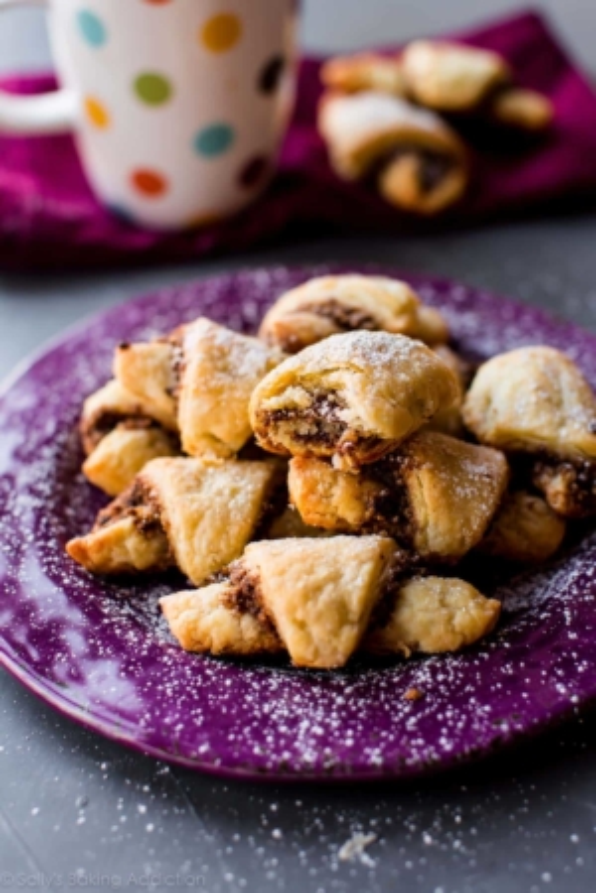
How much distance lies between the pile of rugelach cookies at (x=420, y=118) and the golden brown pastry at (x=330, y=610), point to point?
distance from the pile of rugelach cookies at (x=420, y=118) to the golden brown pastry at (x=330, y=610) is roughly 277 millimeters
Could you tell me the width of the pile of rugelach cookies at (x=420, y=118)?
The physical width of the pile of rugelach cookies at (x=420, y=118) comes out to 82 millimeters.
the depth at the pile of rugelach cookies at (x=420, y=118)?
The pile of rugelach cookies at (x=420, y=118) has a depth from the camera of 581 millimeters.
